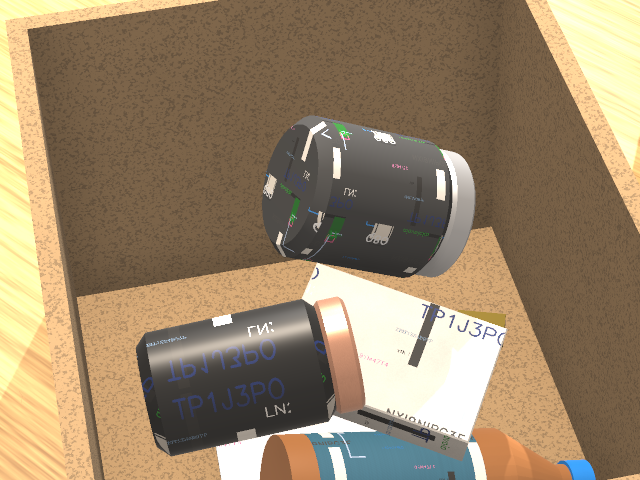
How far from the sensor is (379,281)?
1154 millimetres

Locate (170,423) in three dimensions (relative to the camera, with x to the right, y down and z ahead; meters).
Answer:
(-0.073, 0.090, 0.875)

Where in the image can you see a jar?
[367,199]

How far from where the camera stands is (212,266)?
1159 mm

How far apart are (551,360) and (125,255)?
0.908ft

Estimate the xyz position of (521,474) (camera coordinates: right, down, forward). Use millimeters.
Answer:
(107, 125, 953)

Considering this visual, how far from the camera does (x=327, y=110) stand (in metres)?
1.088

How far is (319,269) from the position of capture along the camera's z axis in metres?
0.979

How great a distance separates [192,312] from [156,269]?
3.8 cm

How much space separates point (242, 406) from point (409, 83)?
0.290 meters

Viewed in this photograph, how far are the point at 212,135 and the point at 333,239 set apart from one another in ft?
0.535

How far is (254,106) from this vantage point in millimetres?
1074

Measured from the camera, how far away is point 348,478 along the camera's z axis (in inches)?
36.34

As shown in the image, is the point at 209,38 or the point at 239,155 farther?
the point at 239,155

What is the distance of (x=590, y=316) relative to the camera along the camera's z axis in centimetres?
98.2

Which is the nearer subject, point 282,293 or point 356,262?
point 356,262

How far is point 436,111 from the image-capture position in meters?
1.107

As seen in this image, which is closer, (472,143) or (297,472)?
(297,472)
